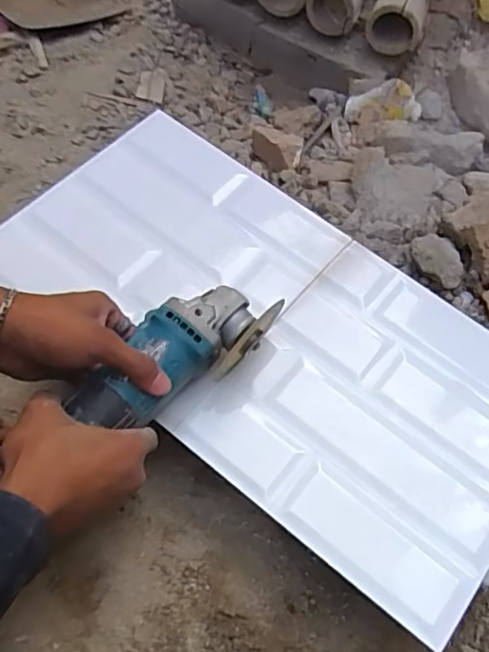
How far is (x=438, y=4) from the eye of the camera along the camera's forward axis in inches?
41.59

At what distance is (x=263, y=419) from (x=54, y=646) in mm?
278

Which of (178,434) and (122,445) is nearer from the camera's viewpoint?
(122,445)

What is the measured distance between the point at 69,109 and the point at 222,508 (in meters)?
0.589

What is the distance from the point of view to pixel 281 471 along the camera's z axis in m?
0.513

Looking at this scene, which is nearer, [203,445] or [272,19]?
[203,445]

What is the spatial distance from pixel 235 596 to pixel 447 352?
328mm

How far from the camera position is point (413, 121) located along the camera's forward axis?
881 millimetres

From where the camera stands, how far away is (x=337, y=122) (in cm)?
85.1

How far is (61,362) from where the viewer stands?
17.49 inches

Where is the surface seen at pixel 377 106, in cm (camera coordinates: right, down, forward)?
(20.1, -32.5, 84.8)

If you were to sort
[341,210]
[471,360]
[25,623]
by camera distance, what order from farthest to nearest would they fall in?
[341,210]
[471,360]
[25,623]

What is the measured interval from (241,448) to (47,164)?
1.575ft

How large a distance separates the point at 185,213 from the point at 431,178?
0.342m

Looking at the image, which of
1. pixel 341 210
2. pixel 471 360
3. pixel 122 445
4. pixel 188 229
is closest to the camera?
pixel 122 445

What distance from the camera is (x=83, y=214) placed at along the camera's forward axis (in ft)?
2.110

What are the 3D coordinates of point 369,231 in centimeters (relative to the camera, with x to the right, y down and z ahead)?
(16.2, -11.9, 71.7)

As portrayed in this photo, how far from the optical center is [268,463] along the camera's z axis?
1.694 ft

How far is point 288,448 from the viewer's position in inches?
20.55

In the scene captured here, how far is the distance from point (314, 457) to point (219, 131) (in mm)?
534

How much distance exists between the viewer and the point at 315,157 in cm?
83.7

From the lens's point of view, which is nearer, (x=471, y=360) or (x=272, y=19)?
(x=471, y=360)

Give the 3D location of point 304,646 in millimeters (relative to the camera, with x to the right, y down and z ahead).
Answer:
(59, 308, 523)
